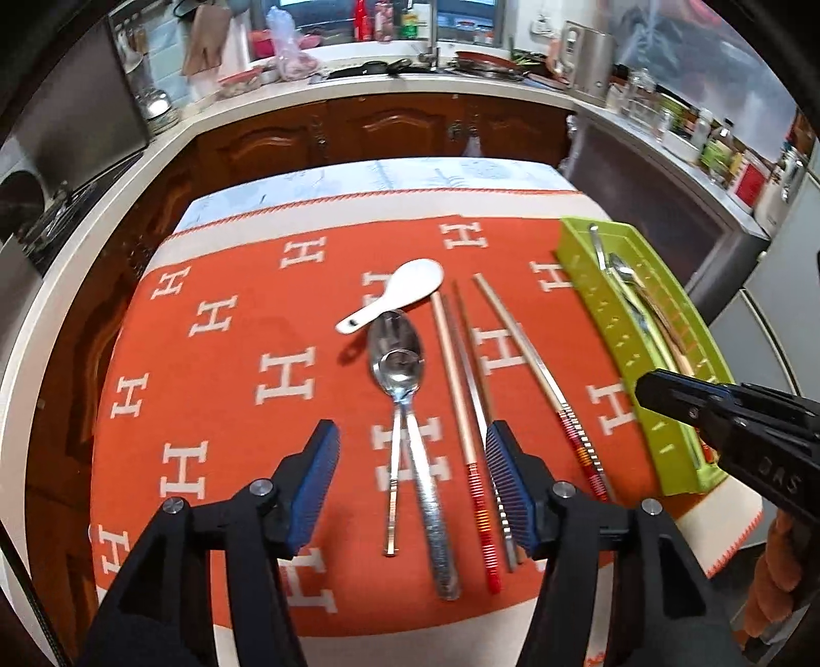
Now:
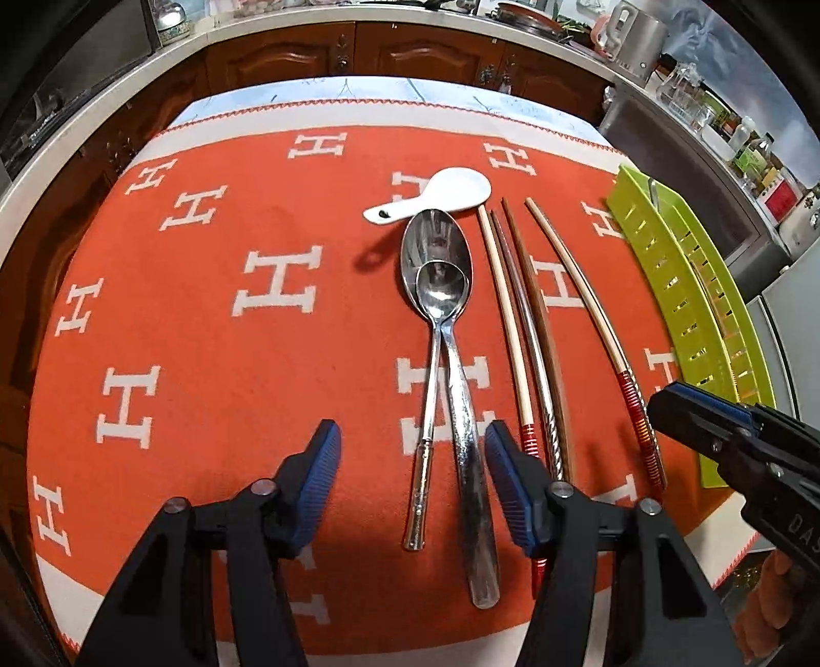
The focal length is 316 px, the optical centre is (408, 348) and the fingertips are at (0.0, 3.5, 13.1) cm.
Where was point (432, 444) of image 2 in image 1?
[398, 482]
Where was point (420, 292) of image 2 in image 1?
[384, 377]
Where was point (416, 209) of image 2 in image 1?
[376, 312]
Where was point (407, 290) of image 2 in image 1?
[376, 376]
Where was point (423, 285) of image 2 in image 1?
[386, 371]
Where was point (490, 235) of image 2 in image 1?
[441, 317]
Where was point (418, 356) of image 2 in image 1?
[387, 423]
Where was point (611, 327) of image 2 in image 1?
[551, 375]
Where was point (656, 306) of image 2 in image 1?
[602, 344]
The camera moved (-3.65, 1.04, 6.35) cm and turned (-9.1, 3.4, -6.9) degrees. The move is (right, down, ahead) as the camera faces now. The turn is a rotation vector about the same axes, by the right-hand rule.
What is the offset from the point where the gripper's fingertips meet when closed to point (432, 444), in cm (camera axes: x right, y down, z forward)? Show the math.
Same point in image 1: (398, 482)
Lens distortion: small
With the camera's turn undone = (398, 482) rotated by (9.1, -3.4, 6.9) degrees = (368, 424)
Shift in x = 368 - 432 = -64 px
Pixels from centre = 368 - 408 = -40 px
Depth = (focal length * move right - pixels from centre * move ahead) / shift = (316 * (-3.65) - (-40) * 6.35) / (-64) = (-1153.4 - (-254)) / (-64) = -899.4 / (-64) = 14.1 cm
Right of the camera ≈ 1.1 cm
Down from the camera ≈ 4.4 cm
Offset = (right, down, depth) - fingertips = (1.1, 4.4, 14.1) - (0.0, 3.5, 13.1) = (1.1, 0.9, 1.0) cm
If I closed now, would that point be between the fingertips? maybe
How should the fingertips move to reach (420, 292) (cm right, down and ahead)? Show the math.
Same point in image 1: (384, 377)
Lens distortion: small
With the camera's turn undone = (384, 377) rotated by (9.1, -3.4, 6.9) degrees = (365, 323)
Shift in x = 365 - 420 = -55 px
Pixels from centre = 365 - 408 = -43 px
Depth = (focal length * move right - pixels from centre * move ahead) / shift = (316 * (-3.65) - (-43) * 6.35) / (-55) = (-1153.4 - (-273.05)) / (-55) = -880.35 / (-55) = 16.0 cm
Right of the camera = (x - centre x) * depth / focal length = (420 - 408) * 16.0 / 316 = 0.6 cm
Down from the camera = (y - centre y) * depth / focal length = (292 - 348) * 16.0 / 316 = -2.8 cm
Offset = (right, down, depth) - fingertips = (0.6, -2.8, 16.0) - (0.0, 3.5, 13.1) = (0.6, -6.3, 2.9) cm
If I closed now, would that point be between the fingertips? no
